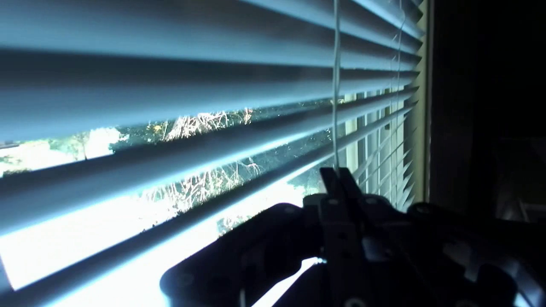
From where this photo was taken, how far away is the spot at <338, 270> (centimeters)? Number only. 8.1
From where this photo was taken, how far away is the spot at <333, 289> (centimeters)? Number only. 7.4
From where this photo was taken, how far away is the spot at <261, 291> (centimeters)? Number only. 10.7
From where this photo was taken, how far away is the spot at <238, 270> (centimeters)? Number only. 9.2
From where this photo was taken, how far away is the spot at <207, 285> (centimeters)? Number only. 8.5
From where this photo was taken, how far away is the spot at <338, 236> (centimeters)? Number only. 9.6
